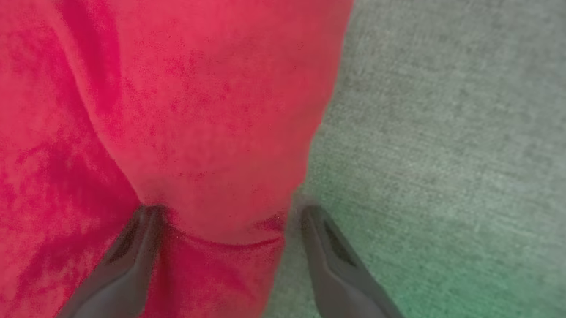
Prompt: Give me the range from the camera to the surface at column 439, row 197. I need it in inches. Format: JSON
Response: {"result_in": 4.1}

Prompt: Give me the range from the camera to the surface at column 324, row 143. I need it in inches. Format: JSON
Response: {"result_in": 4.3}

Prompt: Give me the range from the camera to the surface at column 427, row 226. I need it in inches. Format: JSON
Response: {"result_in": 4.2}

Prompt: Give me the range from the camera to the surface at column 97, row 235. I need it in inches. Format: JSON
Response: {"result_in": 4.2}

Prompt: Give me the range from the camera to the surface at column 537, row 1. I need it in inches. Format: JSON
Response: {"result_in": 4.0}

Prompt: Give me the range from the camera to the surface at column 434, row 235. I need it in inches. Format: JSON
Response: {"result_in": 4.2}

